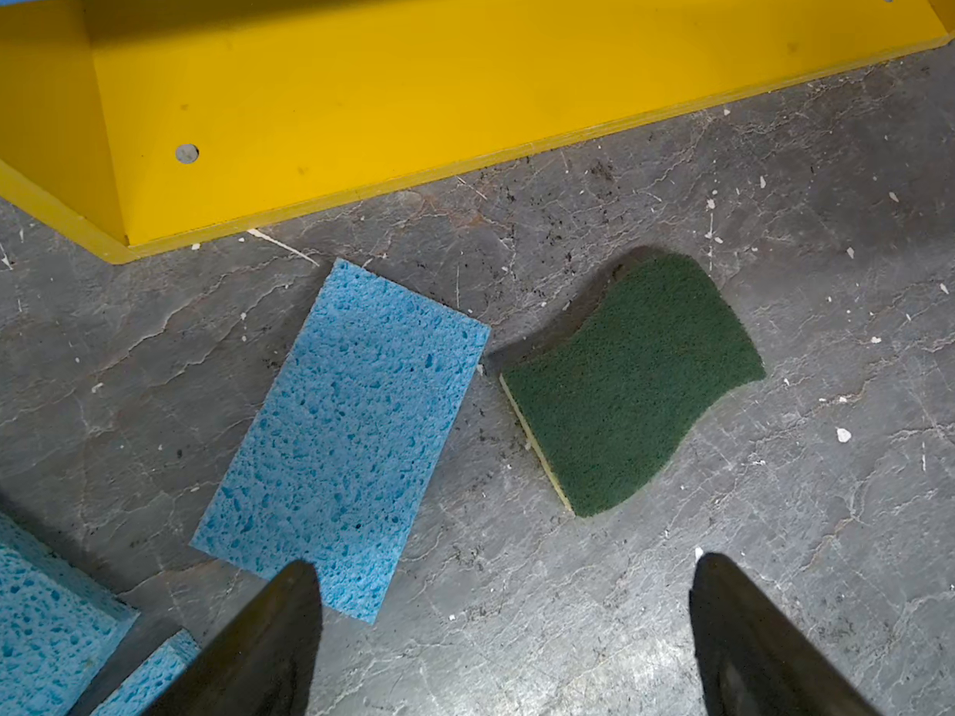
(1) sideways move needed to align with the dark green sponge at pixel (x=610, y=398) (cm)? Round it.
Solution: Right 4 centimeters
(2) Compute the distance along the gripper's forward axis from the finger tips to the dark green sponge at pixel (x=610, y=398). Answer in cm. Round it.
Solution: About 12 centimeters
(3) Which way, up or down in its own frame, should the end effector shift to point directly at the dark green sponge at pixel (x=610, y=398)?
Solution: Down
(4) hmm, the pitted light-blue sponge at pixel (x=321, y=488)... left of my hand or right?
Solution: Left
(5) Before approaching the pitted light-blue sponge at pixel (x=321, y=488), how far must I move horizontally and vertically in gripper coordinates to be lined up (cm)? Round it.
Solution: Left 7 centimeters / down 7 centimeters
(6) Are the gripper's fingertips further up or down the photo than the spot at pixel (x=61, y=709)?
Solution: Up
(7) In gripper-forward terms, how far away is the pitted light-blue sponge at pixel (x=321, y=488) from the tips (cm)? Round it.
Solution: About 9 centimeters
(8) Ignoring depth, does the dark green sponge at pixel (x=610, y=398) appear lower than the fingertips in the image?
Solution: No
